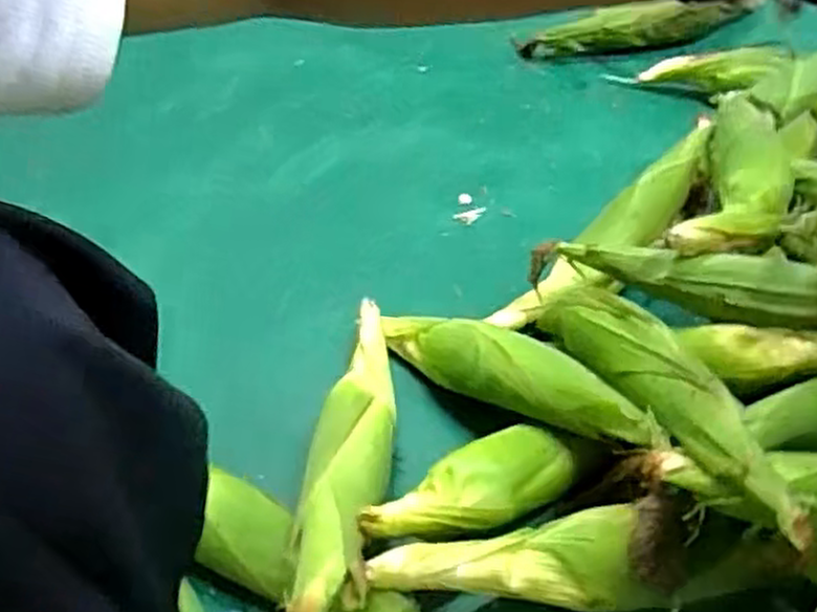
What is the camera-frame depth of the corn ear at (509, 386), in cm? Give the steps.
Opposite edges: (384, 331), (663, 429)
Real size across the view ≈ 24.5 cm
Size in the image = sqrt((663 - 384)^2 + (429 - 331)^2) = 296 px
Focal length ≈ 810 px
Depth = focal length * real size / size in the image = 810 * 24.5 / 296 = 67.0 cm
